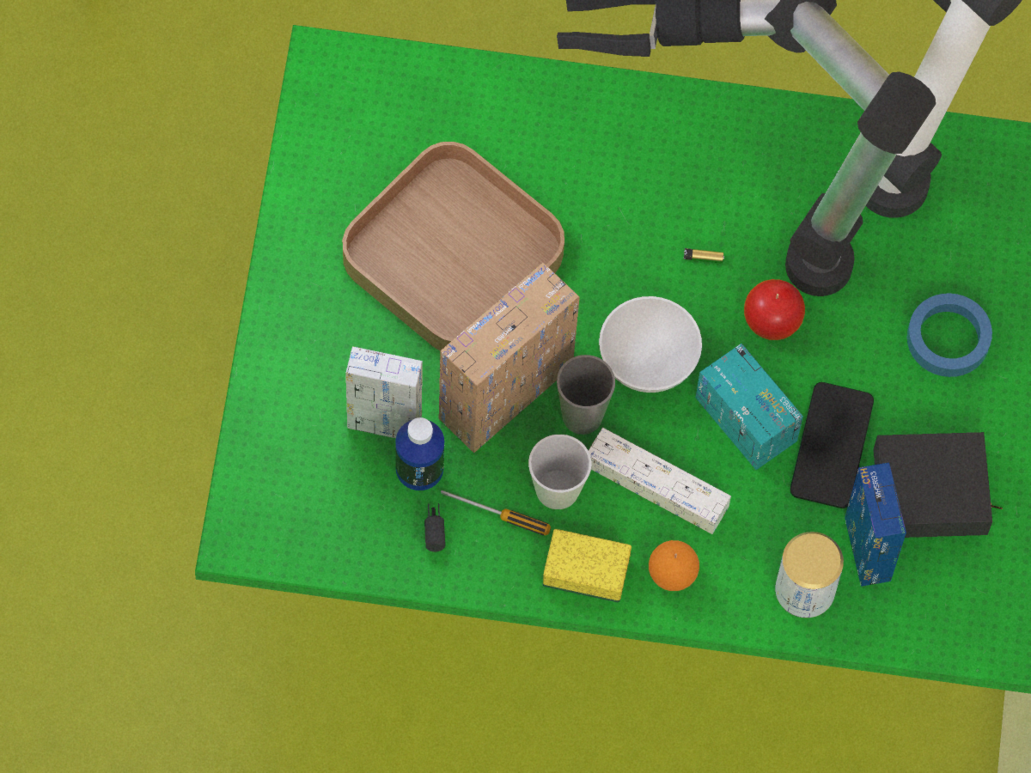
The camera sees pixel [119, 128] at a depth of twenty feet.
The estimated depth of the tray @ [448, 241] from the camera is seventeen feet.
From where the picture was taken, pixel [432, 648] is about nineteen feet away.
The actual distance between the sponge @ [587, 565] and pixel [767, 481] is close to one foot.
